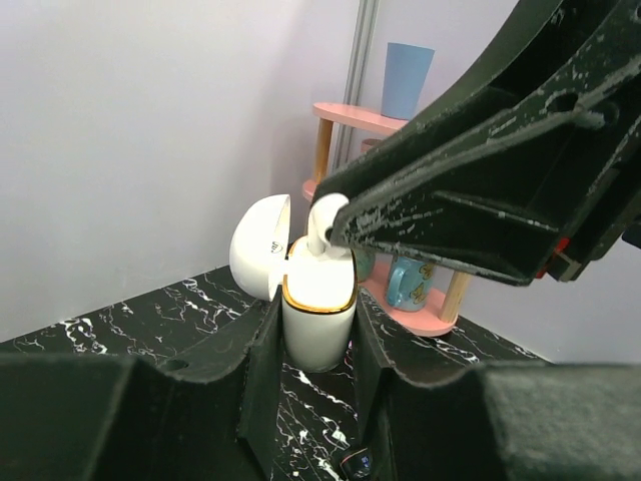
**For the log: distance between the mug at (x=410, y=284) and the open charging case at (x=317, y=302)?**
approximately 632mm

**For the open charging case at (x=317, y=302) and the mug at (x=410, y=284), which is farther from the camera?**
the mug

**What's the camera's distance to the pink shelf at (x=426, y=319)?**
approximately 749mm

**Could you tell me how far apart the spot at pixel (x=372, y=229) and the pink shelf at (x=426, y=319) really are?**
approximately 662mm

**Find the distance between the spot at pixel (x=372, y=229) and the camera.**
approximately 131mm

